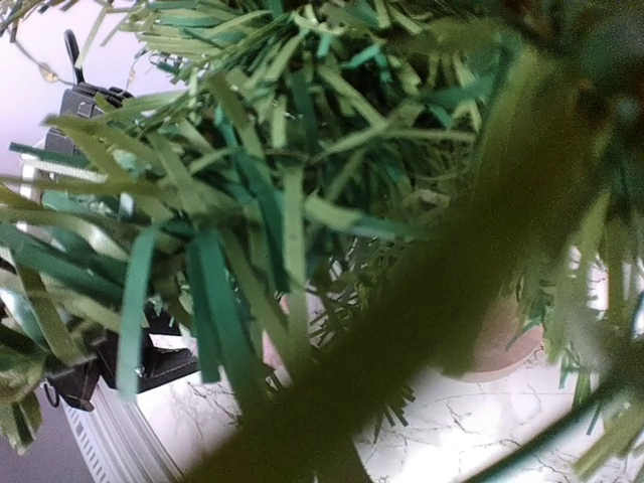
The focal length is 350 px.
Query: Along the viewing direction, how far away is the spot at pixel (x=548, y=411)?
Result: ~18.1 cm
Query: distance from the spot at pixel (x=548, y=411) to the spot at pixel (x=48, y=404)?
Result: ~61.6 cm
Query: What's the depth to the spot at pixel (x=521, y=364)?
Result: ~20.5 cm
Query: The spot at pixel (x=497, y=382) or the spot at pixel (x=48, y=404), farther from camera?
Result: the spot at pixel (x=48, y=404)
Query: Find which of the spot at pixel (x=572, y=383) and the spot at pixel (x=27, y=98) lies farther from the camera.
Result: the spot at pixel (x=27, y=98)
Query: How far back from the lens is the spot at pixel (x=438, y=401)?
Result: ~21.9 cm
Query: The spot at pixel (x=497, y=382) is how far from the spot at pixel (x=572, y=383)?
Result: ~5.8 cm
